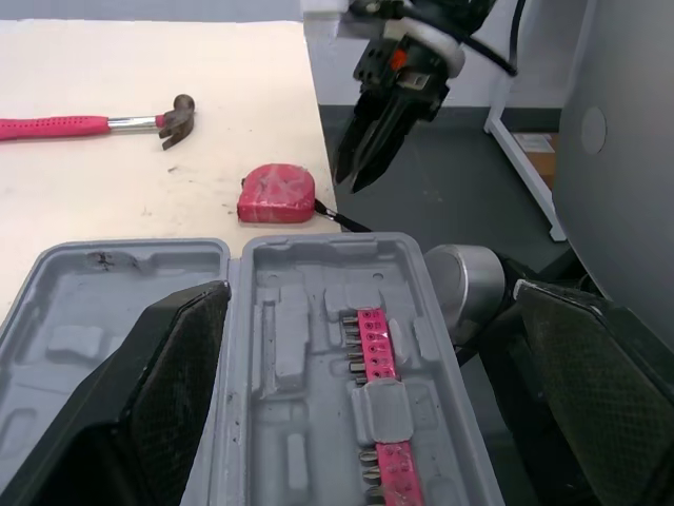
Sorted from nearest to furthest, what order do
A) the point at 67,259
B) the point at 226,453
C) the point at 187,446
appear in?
the point at 187,446
the point at 226,453
the point at 67,259

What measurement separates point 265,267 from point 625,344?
226 millimetres

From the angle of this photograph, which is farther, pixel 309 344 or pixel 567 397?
pixel 309 344

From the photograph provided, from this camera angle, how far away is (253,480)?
0.19 m

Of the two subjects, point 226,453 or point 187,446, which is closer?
point 187,446

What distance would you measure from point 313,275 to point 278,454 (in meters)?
0.11

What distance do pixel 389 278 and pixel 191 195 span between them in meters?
0.18

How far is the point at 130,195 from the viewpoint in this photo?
33.3cm

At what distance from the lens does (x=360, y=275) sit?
10.90 inches

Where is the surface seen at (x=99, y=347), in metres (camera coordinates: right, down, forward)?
(-0.130, 0.051, 0.224)

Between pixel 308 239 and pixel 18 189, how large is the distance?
24.6 centimetres

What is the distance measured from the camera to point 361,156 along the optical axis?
1.019ft

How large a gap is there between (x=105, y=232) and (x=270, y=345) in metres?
0.16

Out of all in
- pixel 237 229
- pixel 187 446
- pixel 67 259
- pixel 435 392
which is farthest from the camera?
pixel 237 229

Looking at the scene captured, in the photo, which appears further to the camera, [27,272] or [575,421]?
[27,272]

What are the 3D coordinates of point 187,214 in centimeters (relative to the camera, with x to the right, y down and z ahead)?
(-11.6, -3.1, 32.2)

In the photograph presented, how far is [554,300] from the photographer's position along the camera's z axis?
8.5 cm

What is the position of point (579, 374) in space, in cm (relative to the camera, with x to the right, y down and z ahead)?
(4.5, 2.3, 7.7)

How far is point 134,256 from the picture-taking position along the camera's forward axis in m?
0.27

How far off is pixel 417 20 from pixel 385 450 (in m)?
0.25

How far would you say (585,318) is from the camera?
75 mm

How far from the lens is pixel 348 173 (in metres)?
0.33

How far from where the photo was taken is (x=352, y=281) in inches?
10.76
